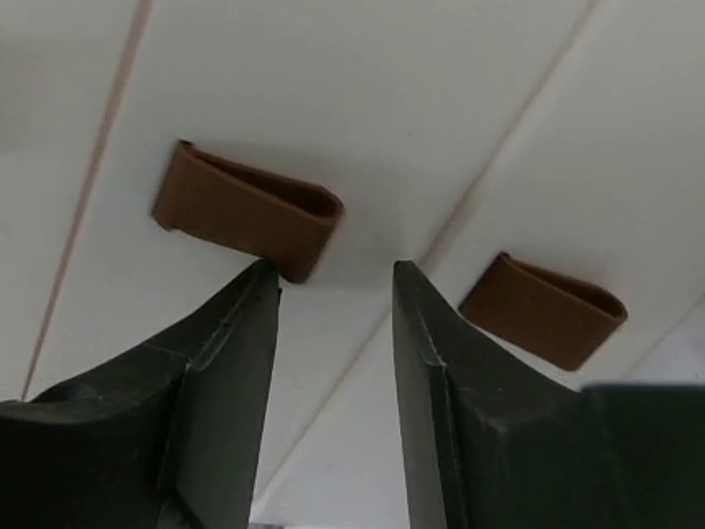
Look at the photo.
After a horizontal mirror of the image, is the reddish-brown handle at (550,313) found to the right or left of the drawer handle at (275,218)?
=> left
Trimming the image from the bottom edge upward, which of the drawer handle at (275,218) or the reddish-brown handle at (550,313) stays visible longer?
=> the drawer handle
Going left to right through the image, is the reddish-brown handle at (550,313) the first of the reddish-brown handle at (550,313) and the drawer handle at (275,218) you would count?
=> no
